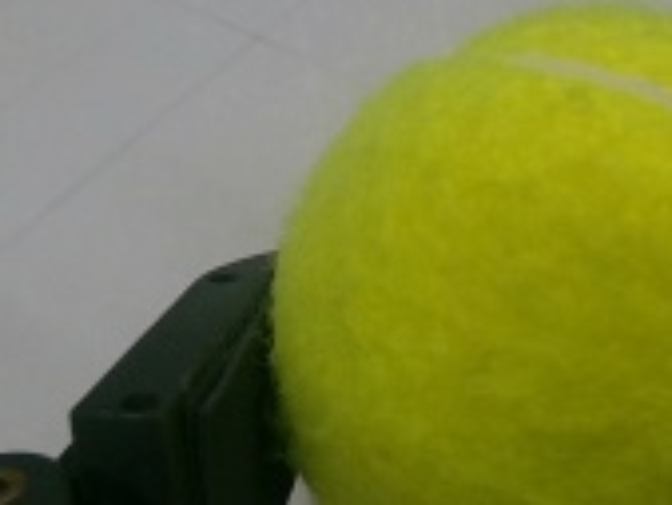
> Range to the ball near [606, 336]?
~5.1 cm
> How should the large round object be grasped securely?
Close evenly around its widest part.
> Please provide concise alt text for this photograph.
A yellow-green tennis ball rests against a dark gripper part above a pale grey surface.
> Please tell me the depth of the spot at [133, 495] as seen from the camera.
~6.7 cm
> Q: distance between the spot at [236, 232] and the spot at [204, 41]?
~5.8 cm
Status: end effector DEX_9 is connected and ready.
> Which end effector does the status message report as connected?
The status message reports that the connected end effector is DEX_9.
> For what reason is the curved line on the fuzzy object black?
The line is whitish, not black.
